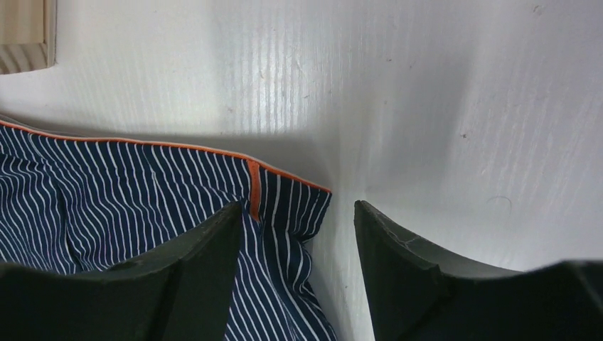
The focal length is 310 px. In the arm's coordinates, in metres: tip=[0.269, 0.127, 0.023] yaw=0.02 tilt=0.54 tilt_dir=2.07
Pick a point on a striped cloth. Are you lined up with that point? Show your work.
Striped cloth: pixel (103, 195)
Where the gripper would land: (302, 196)
Gap right in the image ≈ -0.135 m
Gap up in the image ≈ -0.019 m
Image right, in the arm's axes = (cos(yaw), sin(yaw)) = (cos(0.02), sin(0.02)) = (1.000, 0.020)
Image up, in the arm's axes = (-sin(yaw), cos(yaw)) = (-0.020, 1.000)
Move = gap right × image right + gap up × image up = -0.135 × (1.000, 0.020) + (-0.019) × (-0.020, 1.000) = (-0.135, -0.022) m
New position = tip + move = (0.269, 0.127) + (-0.135, -0.022) = (0.134, 0.105) m
Distance to move = √((-0.135)² + (-0.022)²) = 0.137 m
Lined up (within 0.02 m)? 0.137 ≥ 0.02, so no
